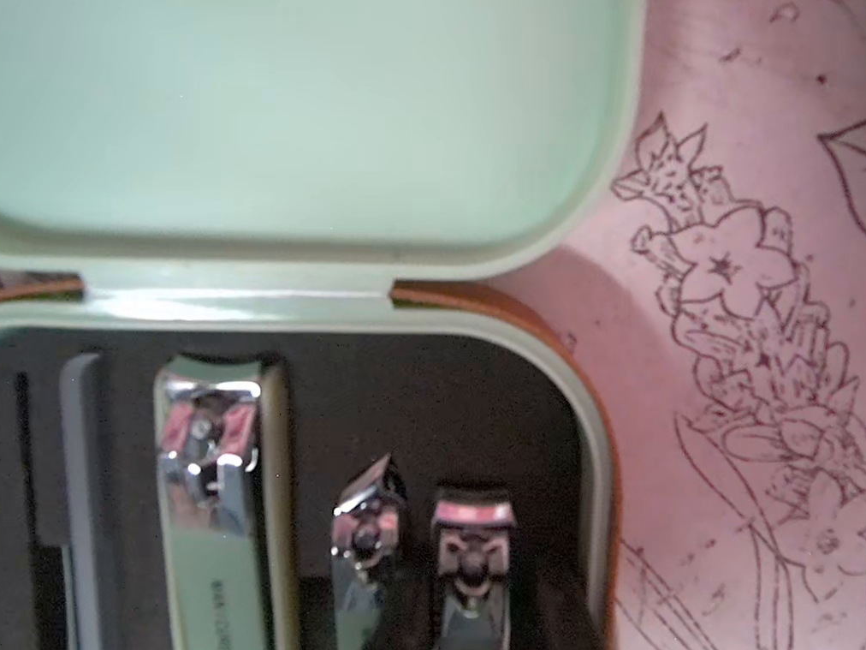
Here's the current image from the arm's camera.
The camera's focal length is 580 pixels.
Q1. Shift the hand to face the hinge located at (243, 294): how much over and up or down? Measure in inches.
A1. To point right at the hinge located at (243, 294), I need to shift 1.3 in to the left and 1.9 in up.

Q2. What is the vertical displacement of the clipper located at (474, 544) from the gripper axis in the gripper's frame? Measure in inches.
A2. On the wrist cam picture, the clipper located at (474, 544) is away from where the fingers aim, vertically, by 0.6 in up.

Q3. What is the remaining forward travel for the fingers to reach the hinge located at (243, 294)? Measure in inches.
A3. The axial distance from the jaws to the hinge located at (243, 294) is 0.3 in.

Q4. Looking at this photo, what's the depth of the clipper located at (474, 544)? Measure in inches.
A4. Relative to the camera, the clipper located at (474, 544) sits at a depth of 3.4 in.

